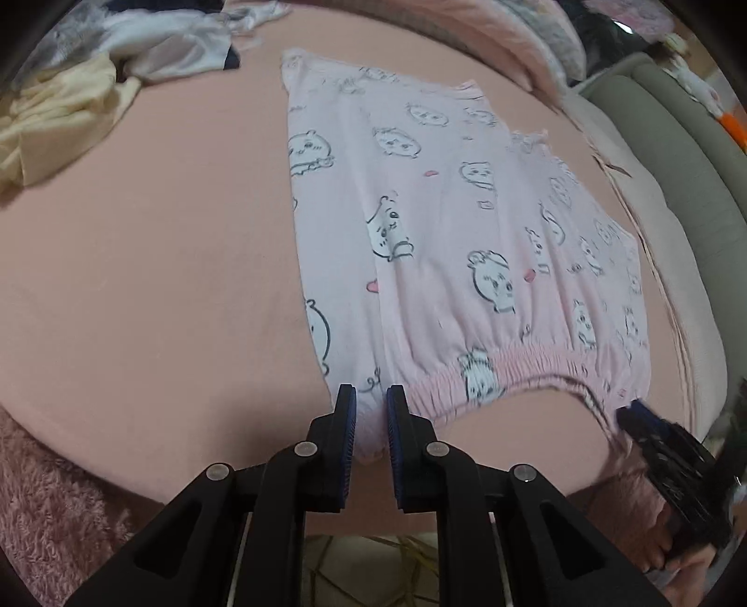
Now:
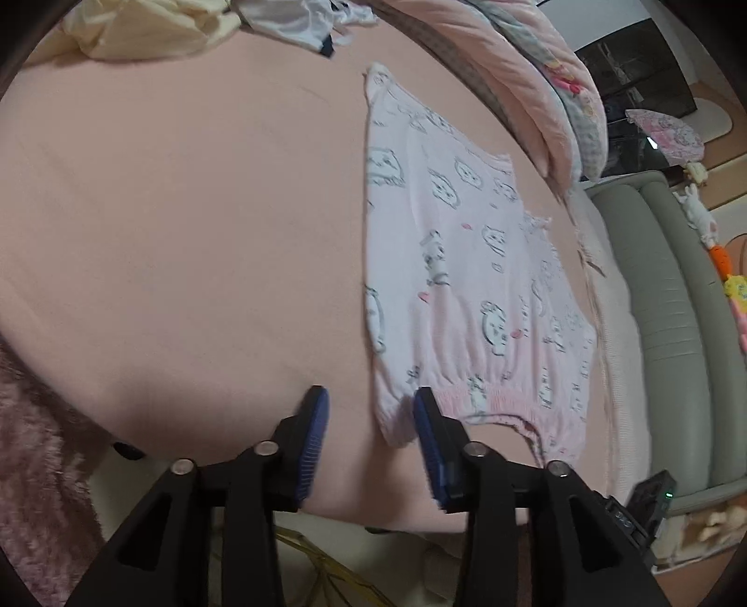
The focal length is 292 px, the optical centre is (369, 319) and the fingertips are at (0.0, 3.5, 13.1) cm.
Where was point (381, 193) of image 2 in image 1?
[304, 184]
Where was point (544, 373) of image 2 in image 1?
[581, 309]
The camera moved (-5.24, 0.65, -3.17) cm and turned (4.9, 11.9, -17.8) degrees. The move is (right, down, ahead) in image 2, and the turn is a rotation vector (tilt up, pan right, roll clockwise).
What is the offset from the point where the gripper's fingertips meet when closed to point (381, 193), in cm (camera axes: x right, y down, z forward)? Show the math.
Same point in image 1: (304, 184)
Lens distortion: small
With the camera's turn undone = (304, 184) rotated by (-4.9, -11.9, 17.8) degrees = (284, 184)
Shift in x = 284 - 381 = -97 px
Pixels from centre = 284 - 369 = -85 px
Depth = (focal length × move right - pixels from centre × move ahead) / shift = (292 × (-5.24) - (-85) × (-3.17)) / (-97) = (-1530.08 - 269.45) / (-97) = -1799.53 / (-97) = 18.6 cm
Right of the camera ≈ 0.8 cm
Down from the camera ≈ -8.6 cm
From the fingertips = (right, down, depth) - fingertips = (0.8, -8.6, 18.6) - (0.0, 3.5, 13.1) = (0.8, -12.1, 5.5) cm
Between the fingers? no
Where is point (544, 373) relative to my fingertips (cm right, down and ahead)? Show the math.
Same point in image 1: (581, 309)
Lens distortion: too large to triangulate
Estimated depth ≈ 26.0 cm
Right of the camera ≈ 18.2 cm
Down from the camera ≈ 5.7 cm
From the fingertips = (right, down, depth) - fingertips = (18.2, 5.7, 26.0) - (0.0, 3.5, 13.1) = (18.2, 2.2, 12.9) cm
Between the fingers? no
